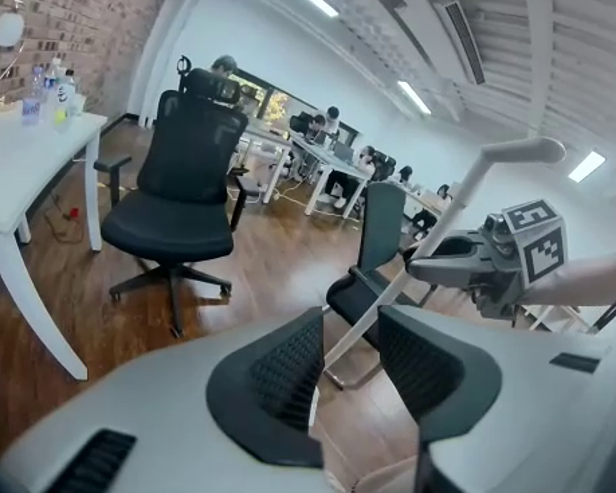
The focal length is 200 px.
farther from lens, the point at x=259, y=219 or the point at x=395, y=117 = point at x=395, y=117
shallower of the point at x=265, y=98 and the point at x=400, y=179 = point at x=265, y=98
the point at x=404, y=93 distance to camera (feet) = 11
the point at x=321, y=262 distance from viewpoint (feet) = 6
